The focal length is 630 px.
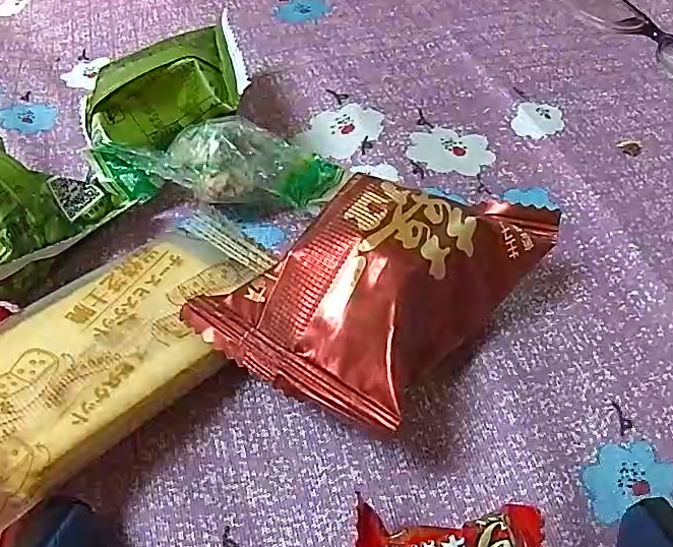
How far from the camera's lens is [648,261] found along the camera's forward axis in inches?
5.88

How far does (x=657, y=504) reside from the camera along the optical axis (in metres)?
0.093

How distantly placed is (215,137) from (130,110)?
0.117 ft

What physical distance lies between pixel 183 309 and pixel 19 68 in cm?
16.7

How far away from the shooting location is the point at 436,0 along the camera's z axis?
9.61 inches

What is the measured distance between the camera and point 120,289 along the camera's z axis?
129mm

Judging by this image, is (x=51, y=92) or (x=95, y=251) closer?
(x=95, y=251)

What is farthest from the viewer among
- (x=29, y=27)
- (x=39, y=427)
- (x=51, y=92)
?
(x=29, y=27)

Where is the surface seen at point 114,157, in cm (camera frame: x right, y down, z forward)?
(-6.0, -3.2, 15.9)

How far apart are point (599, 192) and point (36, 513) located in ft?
0.528

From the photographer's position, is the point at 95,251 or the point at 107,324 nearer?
the point at 107,324

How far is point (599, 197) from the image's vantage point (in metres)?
0.166

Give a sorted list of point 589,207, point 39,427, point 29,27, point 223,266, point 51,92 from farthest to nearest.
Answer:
point 29,27 → point 51,92 → point 589,207 → point 223,266 → point 39,427

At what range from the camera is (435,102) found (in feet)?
0.641

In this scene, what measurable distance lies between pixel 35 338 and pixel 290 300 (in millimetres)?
53

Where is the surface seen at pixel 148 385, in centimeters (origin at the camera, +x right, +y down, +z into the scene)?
(-3.6, 2.1, 11.4)

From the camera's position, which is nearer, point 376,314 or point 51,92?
point 376,314

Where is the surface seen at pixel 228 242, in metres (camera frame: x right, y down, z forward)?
(-0.025, -0.007, 0.146)

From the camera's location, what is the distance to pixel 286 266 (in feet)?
0.384

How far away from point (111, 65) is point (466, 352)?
0.129 metres

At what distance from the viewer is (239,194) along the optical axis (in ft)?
0.504

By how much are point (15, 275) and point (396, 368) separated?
0.095m

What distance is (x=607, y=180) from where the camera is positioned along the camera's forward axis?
17.1cm
